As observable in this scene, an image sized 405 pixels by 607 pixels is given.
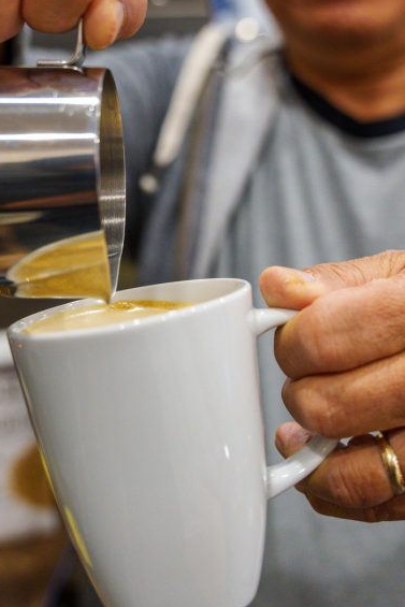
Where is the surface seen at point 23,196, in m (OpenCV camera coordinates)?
(-0.06, -0.04, 0.25)

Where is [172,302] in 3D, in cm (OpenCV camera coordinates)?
(-1, 0, 36)

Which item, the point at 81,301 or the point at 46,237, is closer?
the point at 46,237

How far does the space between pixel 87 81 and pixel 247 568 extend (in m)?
0.22

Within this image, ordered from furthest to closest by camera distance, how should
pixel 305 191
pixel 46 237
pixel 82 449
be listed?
pixel 305 191 → pixel 82 449 → pixel 46 237

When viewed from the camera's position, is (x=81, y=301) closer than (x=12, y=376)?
Yes

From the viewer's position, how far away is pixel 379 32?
677 mm

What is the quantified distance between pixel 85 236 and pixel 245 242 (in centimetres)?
36

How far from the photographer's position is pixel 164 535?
326 mm

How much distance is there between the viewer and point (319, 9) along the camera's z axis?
677 millimetres

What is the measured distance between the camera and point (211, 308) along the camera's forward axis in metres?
0.29

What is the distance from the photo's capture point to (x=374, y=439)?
0.33 m

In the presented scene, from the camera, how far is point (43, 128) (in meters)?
0.26

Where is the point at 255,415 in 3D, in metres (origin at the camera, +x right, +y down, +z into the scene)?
(0.02, 0.05, 0.33)

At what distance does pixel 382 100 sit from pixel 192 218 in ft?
0.74

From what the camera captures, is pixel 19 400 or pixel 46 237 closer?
pixel 46 237

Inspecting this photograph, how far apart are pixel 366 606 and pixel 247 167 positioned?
354 mm

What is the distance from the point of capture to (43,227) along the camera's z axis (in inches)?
10.2

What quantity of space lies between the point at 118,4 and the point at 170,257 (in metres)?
0.39

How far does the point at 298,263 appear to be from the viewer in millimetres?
569

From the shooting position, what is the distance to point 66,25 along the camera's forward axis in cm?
30

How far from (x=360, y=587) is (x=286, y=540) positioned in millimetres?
72

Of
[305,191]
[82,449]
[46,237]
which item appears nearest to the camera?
[46,237]
